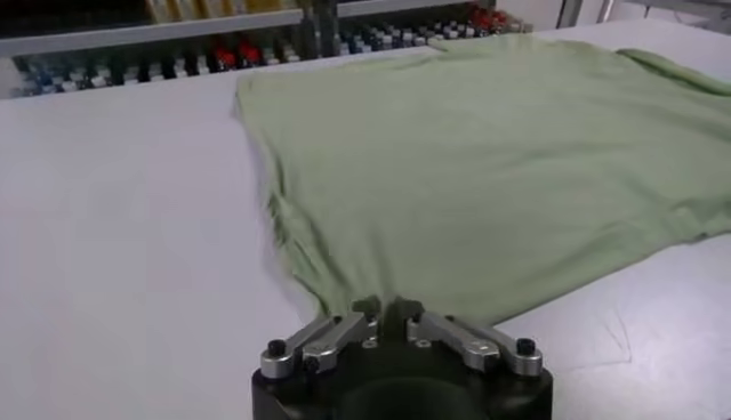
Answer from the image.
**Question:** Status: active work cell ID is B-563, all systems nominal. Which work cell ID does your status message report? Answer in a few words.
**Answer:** Work cell B-563

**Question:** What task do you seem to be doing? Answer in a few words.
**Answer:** Folding or spreading out fabric

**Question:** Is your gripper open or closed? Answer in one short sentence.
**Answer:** My gripper looks closed or nearly closed.

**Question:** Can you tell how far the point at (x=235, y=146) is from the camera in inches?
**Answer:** ~15.5 inches

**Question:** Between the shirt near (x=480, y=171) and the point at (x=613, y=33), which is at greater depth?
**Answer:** the point at (x=613, y=33)

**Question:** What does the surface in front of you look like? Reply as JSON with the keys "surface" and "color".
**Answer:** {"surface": "smooth tabletop", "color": "white"}

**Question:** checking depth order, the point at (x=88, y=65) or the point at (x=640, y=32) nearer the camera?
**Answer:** the point at (x=640, y=32)

